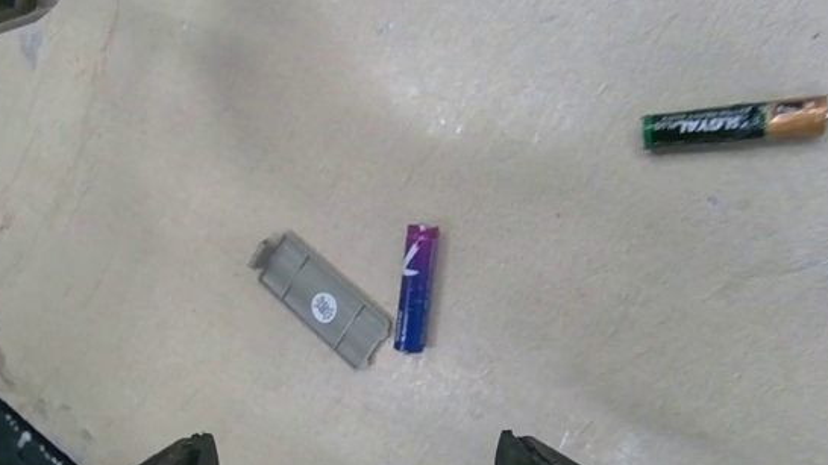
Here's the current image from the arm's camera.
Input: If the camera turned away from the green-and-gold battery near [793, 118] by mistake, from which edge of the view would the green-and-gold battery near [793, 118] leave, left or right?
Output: right
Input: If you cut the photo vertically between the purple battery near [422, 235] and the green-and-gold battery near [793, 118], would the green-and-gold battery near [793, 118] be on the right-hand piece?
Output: yes
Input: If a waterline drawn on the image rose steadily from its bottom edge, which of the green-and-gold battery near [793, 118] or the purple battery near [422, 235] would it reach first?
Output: the purple battery
